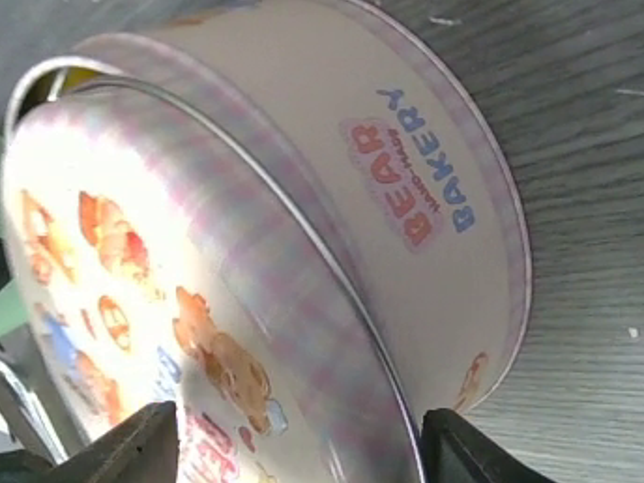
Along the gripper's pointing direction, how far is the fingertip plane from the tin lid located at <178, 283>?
It's 1.2 cm.
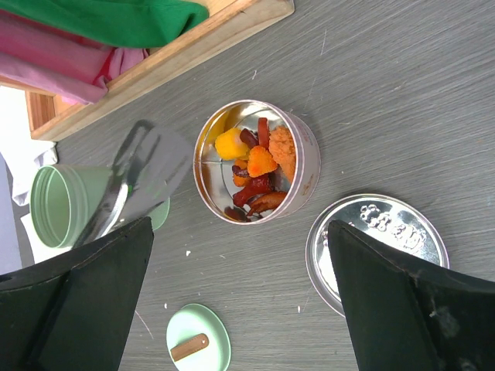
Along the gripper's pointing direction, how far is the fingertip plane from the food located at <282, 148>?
It's 15.9 cm.
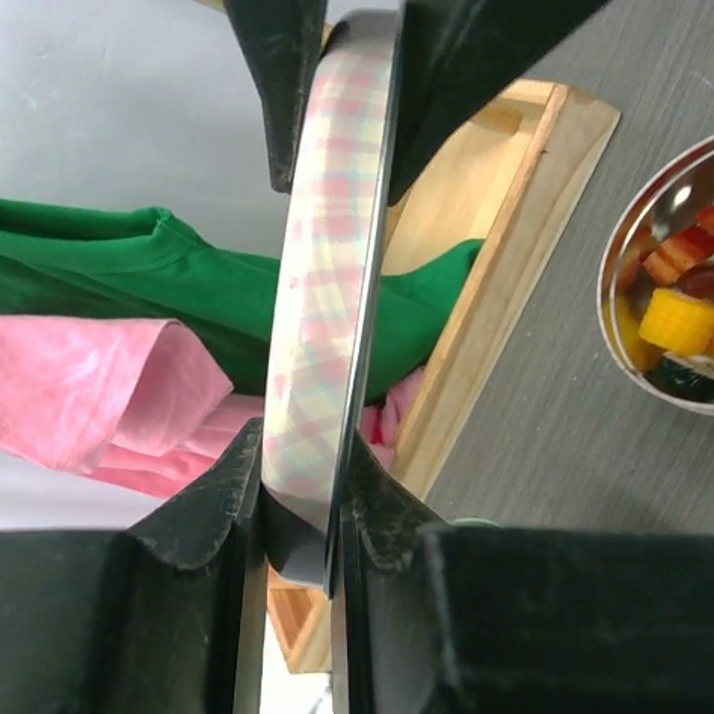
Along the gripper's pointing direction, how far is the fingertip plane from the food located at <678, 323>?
It's 13.3 cm.
